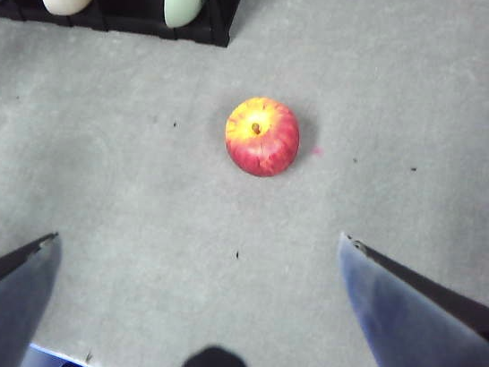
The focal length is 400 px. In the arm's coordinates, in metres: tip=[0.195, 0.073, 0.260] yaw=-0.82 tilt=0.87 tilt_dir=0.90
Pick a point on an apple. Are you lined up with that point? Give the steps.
Apple: at (262, 135)
Spot straight below the gripper: (256, 328)
Offset right in the picture ≈ 0.017 m
Offset up in the picture ≈ 0.154 m
Picture right, in the arm's axes = (cos(yaw), sin(yaw)) = (cos(-0.82), sin(-0.82)) = (0.682, -0.731)
Picture up, in the arm's axes = (-sin(yaw), cos(yaw)) = (0.731, 0.682)
Move = offset right * picture right + offset up * picture up = 0.017 * (0.682, -0.731) + 0.154 * (0.731, 0.682) = (0.124, 0.093) m
Goal = tip + move = (0.195, 0.073) + (0.124, 0.093) = (0.319, 0.166) m
Distance to move = sqrt(0.124^2 + 0.093^2) = 0.155 m
Lined up (within 0.02 m)? 0.155 >= 0.02, so no
